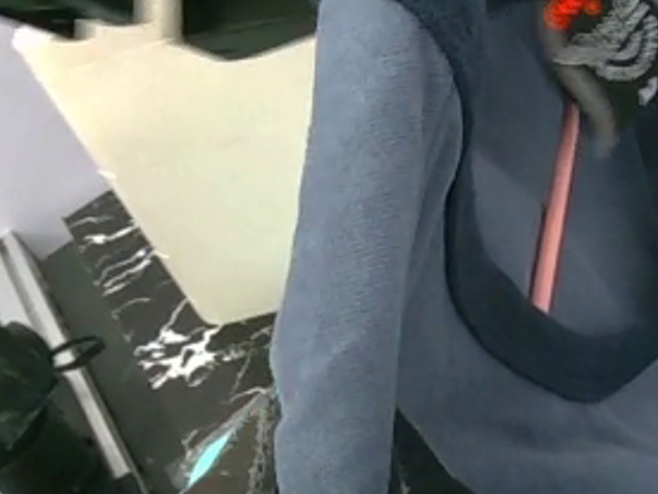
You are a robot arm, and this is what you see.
Q1. What's the distance from my viewpoint to point (473, 356)? No need to be exact.
A1. 0.17 meters

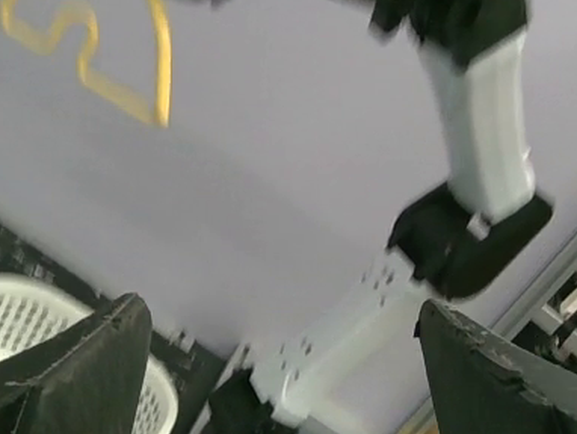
Q2. What's the distance from my viewpoint to point (493, 37)? No need to be exact.
A2. 0.39 meters

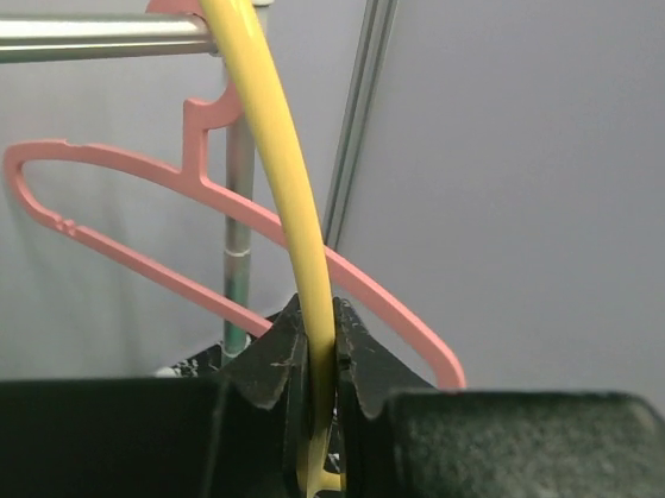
Q3. What's the distance from my viewpoint to point (590, 345)? No need to be exact.
A3. 0.61 meters

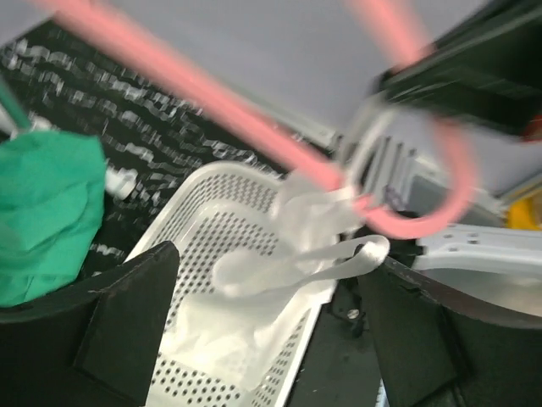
Q4. What's the distance from my viewpoint to point (373, 175)? No need to be exact.
A4. 0.67 meters

